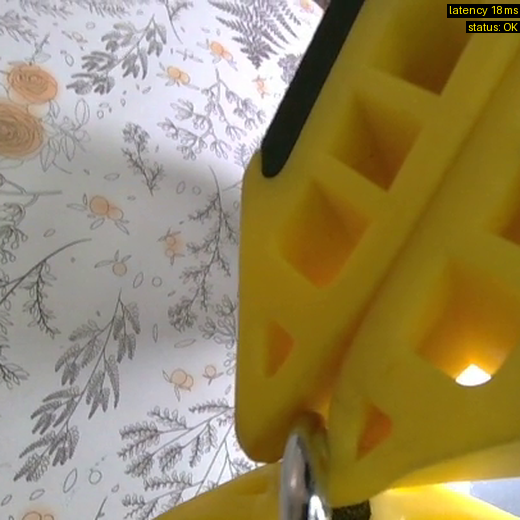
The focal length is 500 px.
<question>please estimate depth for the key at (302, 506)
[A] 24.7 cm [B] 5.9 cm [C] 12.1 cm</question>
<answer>B</answer>
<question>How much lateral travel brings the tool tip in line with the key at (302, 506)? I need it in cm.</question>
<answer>Left 0.4 cm.</answer>
